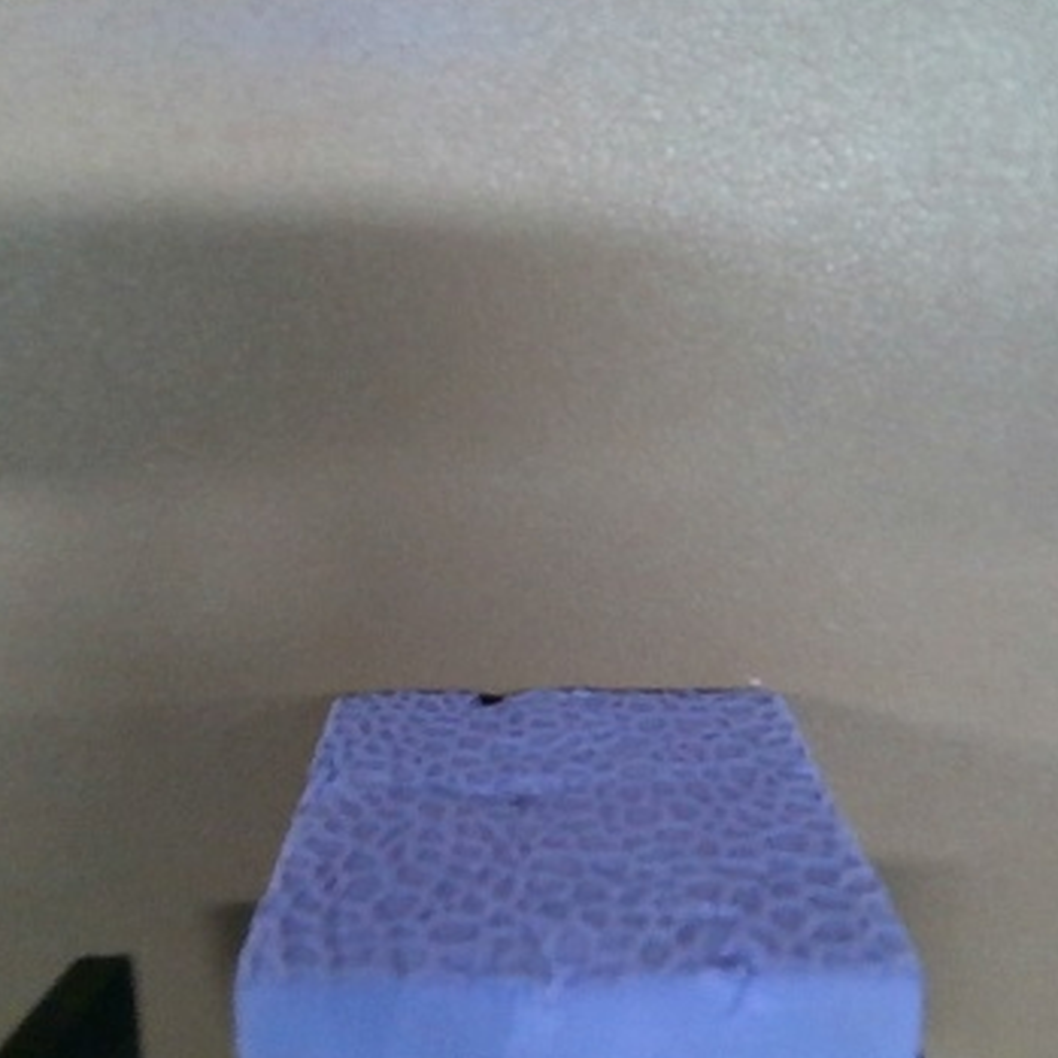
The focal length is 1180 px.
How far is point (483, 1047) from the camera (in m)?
0.097
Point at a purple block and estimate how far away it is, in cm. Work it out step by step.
Pixel: (580, 1001)
Endpoints: (241, 979), (920, 979)
Apparent size = 920 - 241 = 679 px
Actual size ~ 5.6 cm
Depth = focal length * actual size / apparent size = 1180 * 5.6 / 679 = 9.7 cm
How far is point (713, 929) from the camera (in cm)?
10.1
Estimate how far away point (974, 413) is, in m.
0.136
